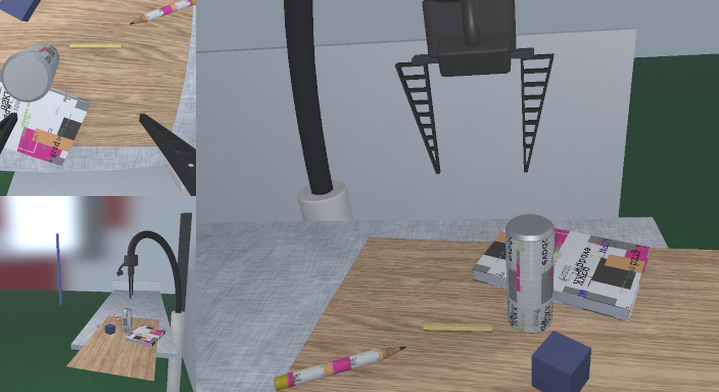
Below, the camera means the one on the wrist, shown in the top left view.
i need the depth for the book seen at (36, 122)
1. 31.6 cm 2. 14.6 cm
1.
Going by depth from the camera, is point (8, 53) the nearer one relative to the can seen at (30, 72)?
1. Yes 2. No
2.
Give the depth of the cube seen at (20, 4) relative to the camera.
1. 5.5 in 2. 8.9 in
2.
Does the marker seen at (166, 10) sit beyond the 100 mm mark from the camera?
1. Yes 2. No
1.
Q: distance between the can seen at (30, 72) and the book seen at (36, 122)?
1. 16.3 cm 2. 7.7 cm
1.
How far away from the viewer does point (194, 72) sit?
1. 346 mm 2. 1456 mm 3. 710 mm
1.
